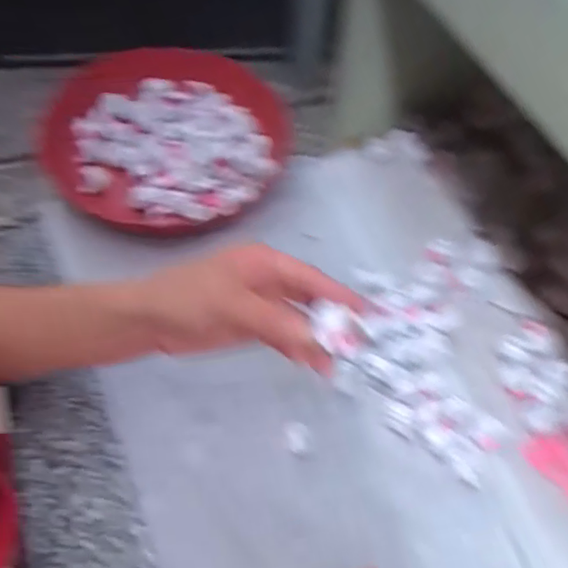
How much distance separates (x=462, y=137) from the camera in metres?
0.644

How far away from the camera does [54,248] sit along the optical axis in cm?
53.5

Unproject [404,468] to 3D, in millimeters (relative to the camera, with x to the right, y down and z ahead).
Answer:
(92, 141, 426)

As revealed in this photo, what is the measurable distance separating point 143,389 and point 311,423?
0.459 ft

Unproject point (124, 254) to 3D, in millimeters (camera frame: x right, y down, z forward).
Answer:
(-150, -28, 522)

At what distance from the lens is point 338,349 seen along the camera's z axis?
327 millimetres

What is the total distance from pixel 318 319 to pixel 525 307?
0.888ft

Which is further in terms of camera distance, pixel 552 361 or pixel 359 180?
pixel 359 180

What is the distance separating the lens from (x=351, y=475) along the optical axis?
423 millimetres

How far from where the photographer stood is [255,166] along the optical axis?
0.571 m

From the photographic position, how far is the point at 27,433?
17.00 inches

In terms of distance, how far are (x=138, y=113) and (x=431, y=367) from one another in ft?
1.362

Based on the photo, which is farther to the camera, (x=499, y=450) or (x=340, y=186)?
(x=340, y=186)

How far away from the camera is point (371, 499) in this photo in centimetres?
41.7

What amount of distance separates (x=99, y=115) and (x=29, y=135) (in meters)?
0.092

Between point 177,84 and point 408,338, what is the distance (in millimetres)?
394

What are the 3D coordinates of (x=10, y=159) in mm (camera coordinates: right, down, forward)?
(-299, -136, 609)

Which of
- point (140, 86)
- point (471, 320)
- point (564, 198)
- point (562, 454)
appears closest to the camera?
point (562, 454)

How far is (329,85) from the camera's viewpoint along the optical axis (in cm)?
70.7

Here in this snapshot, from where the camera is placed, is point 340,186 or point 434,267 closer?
point 434,267

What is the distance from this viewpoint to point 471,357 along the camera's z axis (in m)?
0.471

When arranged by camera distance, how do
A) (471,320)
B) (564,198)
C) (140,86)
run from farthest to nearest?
(140,86) → (564,198) → (471,320)

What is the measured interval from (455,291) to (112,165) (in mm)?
364
